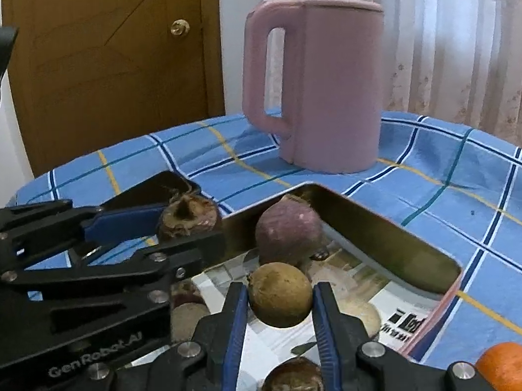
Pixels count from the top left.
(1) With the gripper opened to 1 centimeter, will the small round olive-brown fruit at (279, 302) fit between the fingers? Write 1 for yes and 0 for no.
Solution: 0
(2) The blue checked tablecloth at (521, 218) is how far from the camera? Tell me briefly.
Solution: Looks like 27.1 centimeters.
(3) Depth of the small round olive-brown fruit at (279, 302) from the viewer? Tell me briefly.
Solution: Maybe 10.8 centimeters.
